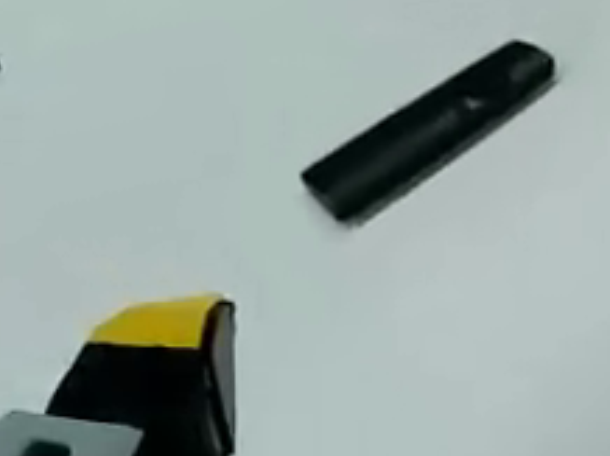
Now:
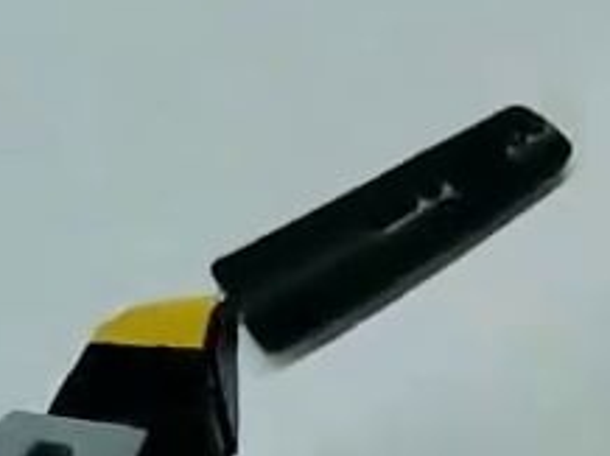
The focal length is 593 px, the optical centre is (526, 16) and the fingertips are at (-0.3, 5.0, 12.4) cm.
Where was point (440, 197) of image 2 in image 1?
[465, 107]
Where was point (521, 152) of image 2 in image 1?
[522, 75]
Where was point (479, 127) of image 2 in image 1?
[487, 59]
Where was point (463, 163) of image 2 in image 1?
[477, 85]
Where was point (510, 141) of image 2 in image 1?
[513, 69]
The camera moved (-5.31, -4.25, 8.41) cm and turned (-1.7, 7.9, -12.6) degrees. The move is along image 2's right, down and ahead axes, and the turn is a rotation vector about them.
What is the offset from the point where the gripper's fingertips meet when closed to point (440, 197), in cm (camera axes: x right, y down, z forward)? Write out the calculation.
Same point in image 1: (465, 107)
Lens distortion: small
Without the rotation = (465, 107) rotated by (1.7, -7.9, 12.6) degrees = (365, 66)
Shift in y = 66 - 197 = -131 px
Pixels from centre = 66 - 16 = 50 px
Depth = (focal length * move down - pixels from centre * move ahead) / shift = (593 * (-4.25) - 50 * 8.41) / (-131) = (-2520.25 - 420.5) / (-131) = -2940.75 / (-131) = 22.4 cm
Right of the camera ≈ -3.4 cm
Down from the camera ≈ 7.1 cm
From the fingertips = (right, down, depth) - fingertips = (-3.4, 7.1, 22.4) - (-0.3, 5.0, 12.4) = (-3.1, 2.1, 10.0) cm
Between the fingers? no
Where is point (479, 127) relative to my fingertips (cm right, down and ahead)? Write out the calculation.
Same point in image 1: (487, 59)
Lens distortion: small
Without the rotation = (487, 59) rotated by (1.7, -7.9, 12.6) degrees = (398, 23)
Shift in y = 23 - 127 = -104 px
Pixels from centre = 23 - 16 = 7 px
Depth = (focal length * move down - pixels from centre * move ahead) / shift = (593 * (-4.25) - 7 * 8.41) / (-104) = (-2520.25 - 58.87) / (-104) = -2579.12 / (-104) = 24.8 cm
Right of the camera = (x - centre x) * depth / focal length = (479 - 526) * 24.8 / 593 = -2.0 cm
Down from the camera = (y - centre y) * depth / focal length = (127 - 16) * 24.8 / 593 = 4.6 cm
From the fingertips = (right, down, depth) - fingertips = (-2.0, 4.6, 24.8) - (-0.3, 5.0, 12.4) = (-1.7, -0.4, 12.4) cm
Between the fingers? no
